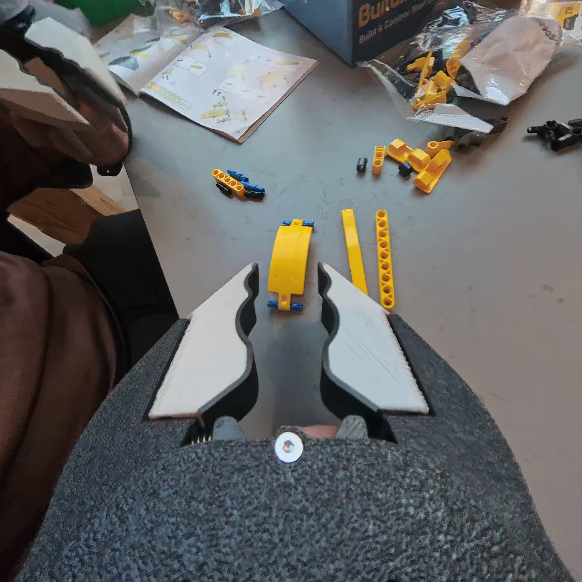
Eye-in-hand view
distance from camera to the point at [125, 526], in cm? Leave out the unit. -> 4.1
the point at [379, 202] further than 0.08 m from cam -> yes
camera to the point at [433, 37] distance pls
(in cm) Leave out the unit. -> 20.4
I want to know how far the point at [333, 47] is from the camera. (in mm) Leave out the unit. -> 251
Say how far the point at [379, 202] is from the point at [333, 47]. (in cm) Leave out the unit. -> 19.8
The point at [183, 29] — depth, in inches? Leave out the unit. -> 12.1
